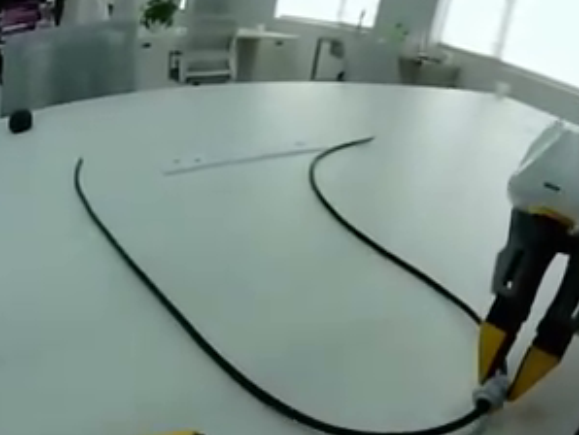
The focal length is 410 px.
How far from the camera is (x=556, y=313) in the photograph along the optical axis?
0.715 feet

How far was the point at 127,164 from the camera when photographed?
627 millimetres

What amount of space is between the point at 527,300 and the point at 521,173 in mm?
106

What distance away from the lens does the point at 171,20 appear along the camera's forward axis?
11.800 ft

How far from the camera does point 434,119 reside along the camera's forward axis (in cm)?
110.1

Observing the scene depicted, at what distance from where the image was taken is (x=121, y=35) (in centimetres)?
112.7

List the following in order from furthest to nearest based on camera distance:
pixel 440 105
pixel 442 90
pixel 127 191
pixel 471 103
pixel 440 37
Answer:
pixel 440 37
pixel 442 90
pixel 471 103
pixel 440 105
pixel 127 191

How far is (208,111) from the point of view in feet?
3.021

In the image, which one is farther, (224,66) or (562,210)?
(224,66)

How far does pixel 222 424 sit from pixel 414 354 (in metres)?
0.163

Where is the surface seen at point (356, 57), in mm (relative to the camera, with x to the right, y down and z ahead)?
(258, -715, 1721)

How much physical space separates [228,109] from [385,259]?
25.61 inches

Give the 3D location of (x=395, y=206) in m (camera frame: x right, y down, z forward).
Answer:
(0.145, -0.015, 0.551)

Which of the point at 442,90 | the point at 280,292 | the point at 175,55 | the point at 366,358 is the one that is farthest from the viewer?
the point at 175,55

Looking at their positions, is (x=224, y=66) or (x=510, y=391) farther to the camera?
(x=224, y=66)

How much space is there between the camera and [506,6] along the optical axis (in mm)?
2318

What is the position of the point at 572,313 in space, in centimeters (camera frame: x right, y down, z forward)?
(18.0, 6.2, 21.4)

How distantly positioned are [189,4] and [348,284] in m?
7.088

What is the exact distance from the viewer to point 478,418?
0.246 meters

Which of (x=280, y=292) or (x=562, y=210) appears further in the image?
(x=280, y=292)

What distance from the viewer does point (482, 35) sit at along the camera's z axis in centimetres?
254.7

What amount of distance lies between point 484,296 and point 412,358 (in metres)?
0.131

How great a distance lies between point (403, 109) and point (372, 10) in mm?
2880
